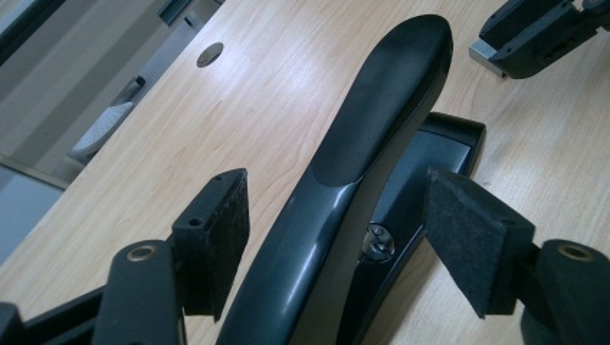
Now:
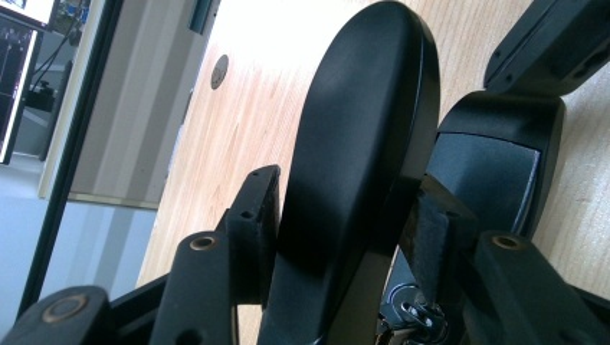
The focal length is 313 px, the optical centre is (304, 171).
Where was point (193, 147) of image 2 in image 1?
[159, 110]
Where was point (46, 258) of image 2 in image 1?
out of view
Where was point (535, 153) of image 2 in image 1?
[468, 148]
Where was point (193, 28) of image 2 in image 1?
[163, 17]
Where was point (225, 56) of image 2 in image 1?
[220, 44]
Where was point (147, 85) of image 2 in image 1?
[91, 49]
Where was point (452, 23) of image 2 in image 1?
hidden
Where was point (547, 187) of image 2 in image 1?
[470, 171]
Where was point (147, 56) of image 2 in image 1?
[103, 22]
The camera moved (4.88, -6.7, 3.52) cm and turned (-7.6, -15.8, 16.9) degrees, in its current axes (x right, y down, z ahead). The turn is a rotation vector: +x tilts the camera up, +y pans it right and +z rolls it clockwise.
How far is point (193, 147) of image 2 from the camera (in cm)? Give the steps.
Match in image 1: (159, 110)
Lens distortion: small
With the camera's turn undone = (159, 110) rotated by (7.6, 15.8, -16.9) degrees = (235, 104)
Parallax in y = 104 - 147 = -43 px
Pixels from centre = 104 - 171 = -67 px
Depth = (focal length × move down - pixels from centre × move ahead) / parallax = (313 × (-6.7) - (-67) × 3.52) / (-43) = (-2097.1 - (-235.84)) / (-43) = -1861.26 / (-43) = 43.3 cm
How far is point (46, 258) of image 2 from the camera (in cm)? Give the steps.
Match in image 1: out of view, so can't triangulate
Depth by eye ≈ 90.9 cm
